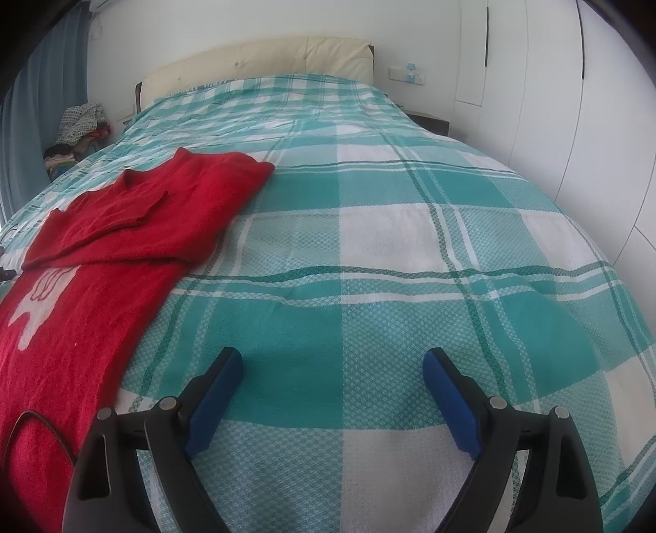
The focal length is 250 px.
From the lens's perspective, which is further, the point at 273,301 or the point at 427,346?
the point at 273,301

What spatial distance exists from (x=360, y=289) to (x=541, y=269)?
0.492 feet

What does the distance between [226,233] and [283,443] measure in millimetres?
165

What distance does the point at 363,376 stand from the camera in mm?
104

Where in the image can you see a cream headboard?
(263,61)

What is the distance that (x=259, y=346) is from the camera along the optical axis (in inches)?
4.49

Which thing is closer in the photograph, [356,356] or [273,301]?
[356,356]

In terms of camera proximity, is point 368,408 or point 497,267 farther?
point 497,267

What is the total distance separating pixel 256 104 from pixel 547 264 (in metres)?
1.316

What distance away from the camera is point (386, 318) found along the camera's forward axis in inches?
5.05

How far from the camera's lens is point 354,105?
907 millimetres

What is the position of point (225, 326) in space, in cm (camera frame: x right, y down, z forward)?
(-5.4, 2.3, 12.2)

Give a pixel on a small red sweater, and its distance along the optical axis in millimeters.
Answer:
(135, 222), 185 millimeters

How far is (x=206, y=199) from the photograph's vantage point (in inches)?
7.60

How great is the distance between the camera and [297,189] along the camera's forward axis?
0.235 m

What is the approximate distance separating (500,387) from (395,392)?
0.179ft

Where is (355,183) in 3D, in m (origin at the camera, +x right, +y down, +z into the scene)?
(0.025, -0.097, 0.235)

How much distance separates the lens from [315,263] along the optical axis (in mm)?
162

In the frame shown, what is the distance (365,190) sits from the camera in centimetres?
22.5
